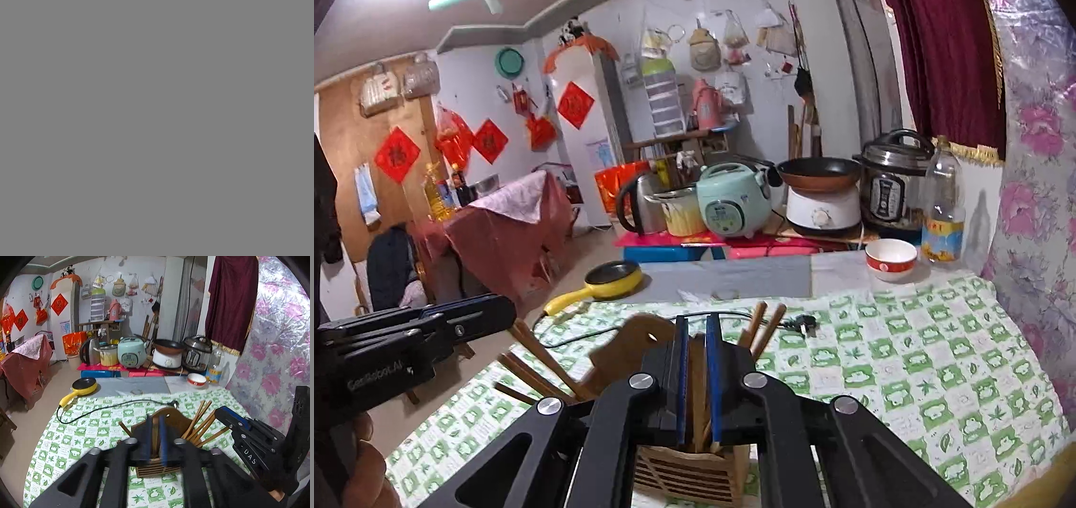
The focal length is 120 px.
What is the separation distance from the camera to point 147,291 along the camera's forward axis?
1.641 m

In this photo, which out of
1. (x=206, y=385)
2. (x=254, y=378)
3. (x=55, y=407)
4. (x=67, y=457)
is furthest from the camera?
(x=55, y=407)

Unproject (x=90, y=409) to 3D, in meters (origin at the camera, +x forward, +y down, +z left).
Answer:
(0.463, 0.093, 0.285)

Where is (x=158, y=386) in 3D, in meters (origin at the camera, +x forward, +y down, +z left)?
(0.701, -0.013, -0.019)

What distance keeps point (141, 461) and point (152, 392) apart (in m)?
0.575

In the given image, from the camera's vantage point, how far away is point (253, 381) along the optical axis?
51.6cm

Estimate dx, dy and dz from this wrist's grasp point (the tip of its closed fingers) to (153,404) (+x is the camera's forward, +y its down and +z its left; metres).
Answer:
(0.404, 0.039, 0.007)

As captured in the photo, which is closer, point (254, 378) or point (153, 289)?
point (254, 378)

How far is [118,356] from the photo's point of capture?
82.2 cm

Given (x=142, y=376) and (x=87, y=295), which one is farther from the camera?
(x=87, y=295)

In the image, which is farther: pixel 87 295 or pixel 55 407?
pixel 87 295

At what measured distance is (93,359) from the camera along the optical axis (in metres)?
0.859

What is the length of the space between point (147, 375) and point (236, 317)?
30.85 inches

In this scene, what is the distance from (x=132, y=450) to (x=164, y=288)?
2.288m

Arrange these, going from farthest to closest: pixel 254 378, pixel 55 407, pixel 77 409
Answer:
pixel 55 407 → pixel 254 378 → pixel 77 409

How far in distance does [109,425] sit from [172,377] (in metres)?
0.541

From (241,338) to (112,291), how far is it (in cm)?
219.2

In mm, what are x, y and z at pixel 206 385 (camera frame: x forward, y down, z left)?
(721, -18, -329)

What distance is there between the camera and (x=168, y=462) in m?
0.065

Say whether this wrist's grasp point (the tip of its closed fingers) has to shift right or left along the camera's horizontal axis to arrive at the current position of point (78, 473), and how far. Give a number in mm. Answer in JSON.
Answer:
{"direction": "left", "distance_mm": 45}

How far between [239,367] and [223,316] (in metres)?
0.466

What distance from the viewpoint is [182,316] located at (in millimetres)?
1870

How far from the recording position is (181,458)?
6.6 cm

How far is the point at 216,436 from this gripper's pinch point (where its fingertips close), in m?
0.133

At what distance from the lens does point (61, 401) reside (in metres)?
0.413

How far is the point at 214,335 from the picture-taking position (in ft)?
2.852

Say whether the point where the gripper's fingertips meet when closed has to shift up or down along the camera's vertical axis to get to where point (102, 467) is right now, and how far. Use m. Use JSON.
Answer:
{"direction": "down", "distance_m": 0.017}
